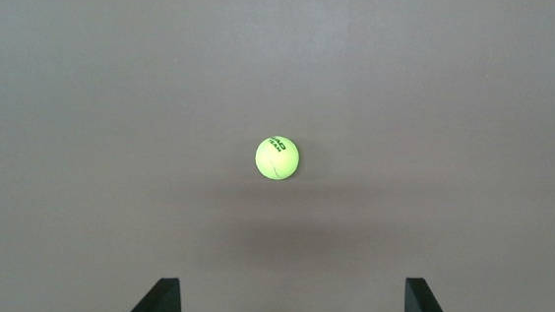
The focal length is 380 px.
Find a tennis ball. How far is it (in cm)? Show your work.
Location: (277, 155)
Edges: (277, 136), (277, 179)
Span in the image = 179 - 136 = 43 px
True span: about 6.5 cm
Distance from the camera = focal length * true span / span in the image = 380 * 6.5 / 43 = 57.4 cm
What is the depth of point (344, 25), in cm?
58.6
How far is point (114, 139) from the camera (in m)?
0.611
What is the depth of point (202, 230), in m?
0.630
